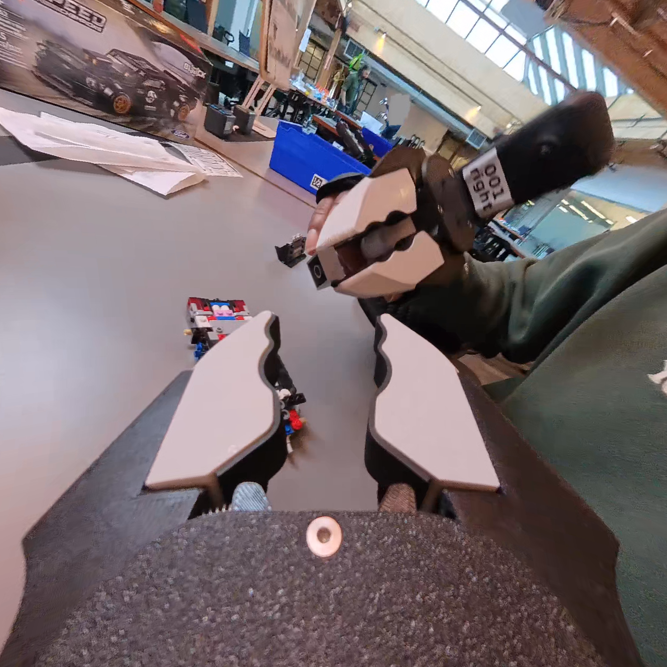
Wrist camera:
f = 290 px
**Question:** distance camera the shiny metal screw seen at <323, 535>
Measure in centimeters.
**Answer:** 5.1 centimeters

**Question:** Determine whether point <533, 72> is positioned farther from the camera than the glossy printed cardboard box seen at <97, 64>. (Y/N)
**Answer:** Y

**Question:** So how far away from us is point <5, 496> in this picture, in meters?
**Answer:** 0.125 meters

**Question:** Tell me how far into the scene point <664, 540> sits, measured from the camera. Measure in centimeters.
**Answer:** 15.2 centimeters

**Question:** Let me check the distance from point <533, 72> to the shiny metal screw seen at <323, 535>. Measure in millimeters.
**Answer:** 7527 millimeters

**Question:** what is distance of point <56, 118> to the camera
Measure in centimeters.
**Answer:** 38.2 centimeters

